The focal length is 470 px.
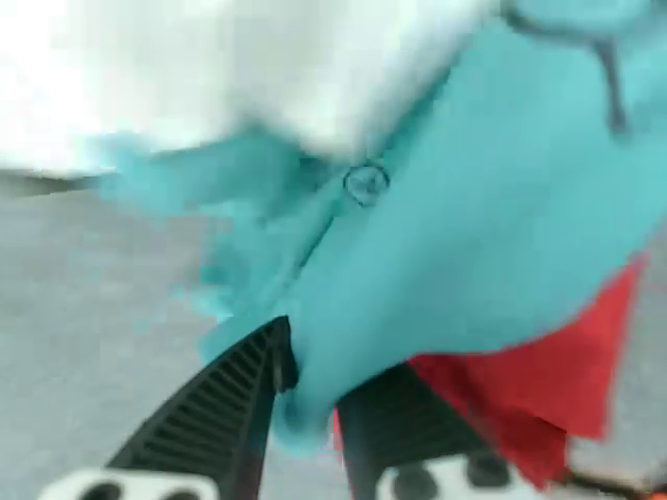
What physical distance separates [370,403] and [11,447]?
0.25 meters

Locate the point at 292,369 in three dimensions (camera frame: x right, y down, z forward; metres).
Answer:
(-0.010, 0.031, 0.123)

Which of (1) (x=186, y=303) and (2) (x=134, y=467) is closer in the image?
(2) (x=134, y=467)

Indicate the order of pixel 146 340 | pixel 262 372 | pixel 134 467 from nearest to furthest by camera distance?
pixel 134 467 < pixel 262 372 < pixel 146 340

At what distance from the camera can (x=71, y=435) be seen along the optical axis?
25.1 cm

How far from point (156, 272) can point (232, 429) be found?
0.463ft

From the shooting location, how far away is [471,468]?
77mm

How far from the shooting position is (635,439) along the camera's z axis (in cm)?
23.5

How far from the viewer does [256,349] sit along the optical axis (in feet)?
0.38

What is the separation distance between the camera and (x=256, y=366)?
0.363ft

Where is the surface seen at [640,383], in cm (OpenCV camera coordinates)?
(14.8, 6.4, 22.6)

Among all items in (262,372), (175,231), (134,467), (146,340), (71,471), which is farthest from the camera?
(71,471)

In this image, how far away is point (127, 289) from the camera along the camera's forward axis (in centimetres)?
21.9

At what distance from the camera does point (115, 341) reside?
0.753 feet

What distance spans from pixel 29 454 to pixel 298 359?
21.9 centimetres

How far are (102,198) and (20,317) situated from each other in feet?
0.26

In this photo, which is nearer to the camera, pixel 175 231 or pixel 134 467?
pixel 134 467

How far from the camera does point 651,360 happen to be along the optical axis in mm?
222

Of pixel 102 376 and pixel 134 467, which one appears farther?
pixel 102 376

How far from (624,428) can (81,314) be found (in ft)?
0.89

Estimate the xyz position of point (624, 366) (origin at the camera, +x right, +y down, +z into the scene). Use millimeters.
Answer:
(139, 54, 223)

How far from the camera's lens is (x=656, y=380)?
0.739 feet

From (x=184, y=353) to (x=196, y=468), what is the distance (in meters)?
0.16
